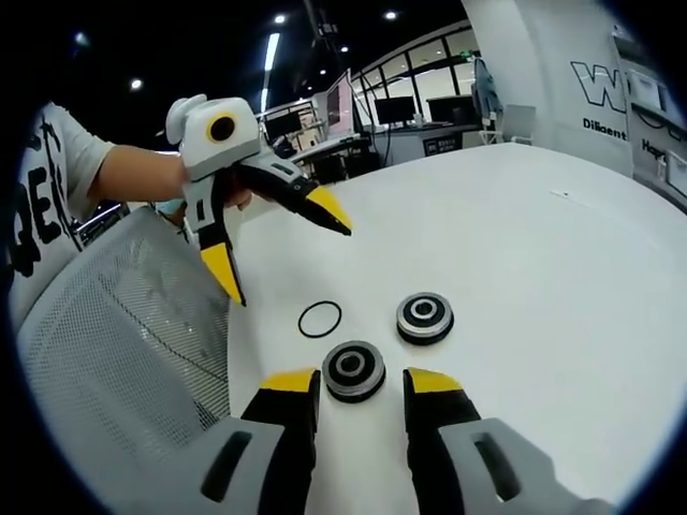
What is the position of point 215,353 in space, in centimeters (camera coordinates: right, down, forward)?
(-14.4, 9.4, 19.2)

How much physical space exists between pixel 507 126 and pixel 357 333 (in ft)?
8.061

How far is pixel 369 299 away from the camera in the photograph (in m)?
0.212

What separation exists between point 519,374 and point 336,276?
0.205 m

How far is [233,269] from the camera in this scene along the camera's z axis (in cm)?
13.9

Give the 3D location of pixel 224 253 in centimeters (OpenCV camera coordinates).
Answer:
(-8.9, -0.7, 14.0)

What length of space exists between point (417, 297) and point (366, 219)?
0.218m

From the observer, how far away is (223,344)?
21.2 cm

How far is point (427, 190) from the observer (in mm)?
416

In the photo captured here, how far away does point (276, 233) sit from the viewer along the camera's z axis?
0.420 m

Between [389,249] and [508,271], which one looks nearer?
[508,271]

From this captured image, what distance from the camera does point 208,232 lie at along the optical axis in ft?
0.475

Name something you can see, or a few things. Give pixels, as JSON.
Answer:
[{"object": "loose black rubber ring", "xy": [320, 318]}]

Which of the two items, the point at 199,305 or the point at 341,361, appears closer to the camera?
the point at 341,361

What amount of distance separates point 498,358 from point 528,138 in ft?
7.885

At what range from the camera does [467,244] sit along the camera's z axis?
0.800 ft

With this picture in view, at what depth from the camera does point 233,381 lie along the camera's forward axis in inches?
6.41

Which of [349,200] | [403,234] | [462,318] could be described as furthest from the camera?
[349,200]
